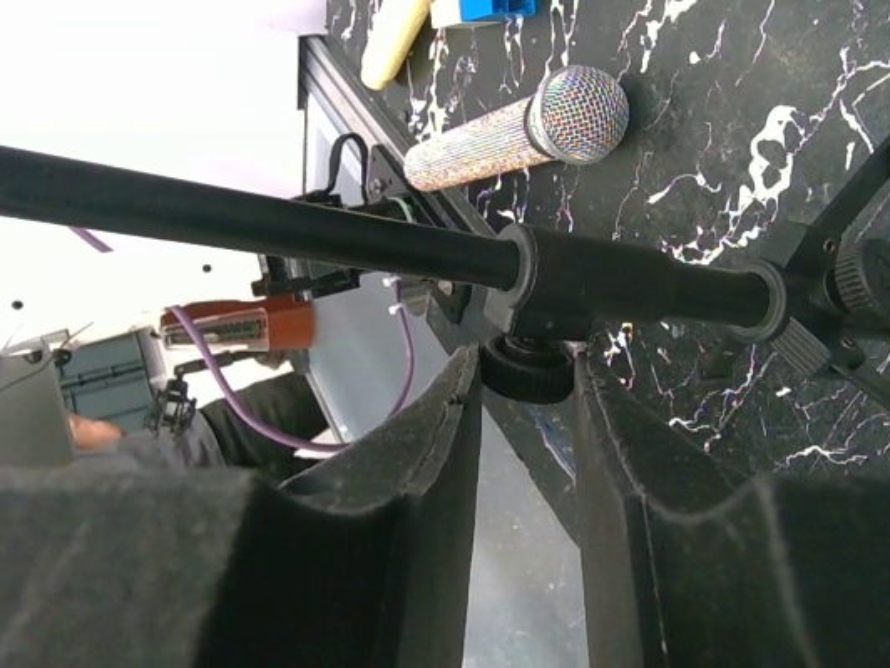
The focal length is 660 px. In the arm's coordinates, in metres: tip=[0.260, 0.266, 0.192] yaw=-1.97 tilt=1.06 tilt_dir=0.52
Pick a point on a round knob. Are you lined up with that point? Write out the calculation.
Round knob: at (527, 372)
Going straight down, the gripper lands at: (529, 361)
Gap right in the image ≈ 0.006 m
Gap up in the image ≈ 0.000 m
Image right, in the arm's axes = (cos(yaw), sin(yaw)) = (cos(-1.97), sin(-1.97)) = (-0.389, -0.921)
Image up, in the arm's axes = (-sin(yaw), cos(yaw)) = (0.921, -0.389)
Move = gap right × image right + gap up × image up = 0.006 × (-0.389, -0.921) + 0.000 × (0.921, -0.389) = (-0.002, -0.006) m
Goal = tip + move = (0.260, 0.266) + (-0.002, -0.006) = (0.258, 0.260) m
Length of the move = √((-0.002)² + (-0.006)²) = 0.006 m
Lined up (within 0.02 m)? 0.006 < 0.02, so yes
